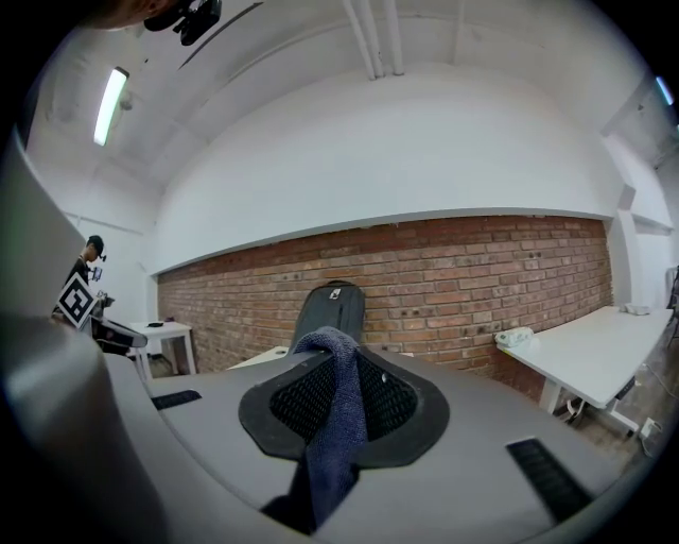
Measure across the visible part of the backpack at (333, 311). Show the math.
Real size ≈ 30.1 cm
Opposite edges: (298, 315), (365, 309)
Apparent size = √((365 - 298)² + (315 - 309)²) = 67 px
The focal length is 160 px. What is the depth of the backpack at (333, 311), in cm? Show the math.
Depth = focal length × real size / apparent size = 160 × 30.1 / 67 = 71.9 cm
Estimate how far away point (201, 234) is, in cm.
109.9
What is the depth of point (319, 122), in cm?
85.0
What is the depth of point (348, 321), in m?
0.624
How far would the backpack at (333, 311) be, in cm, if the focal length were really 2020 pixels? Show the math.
Depth = focal length × real size / apparent size = 2020 × 30.1 / 67 = 907.5 cm
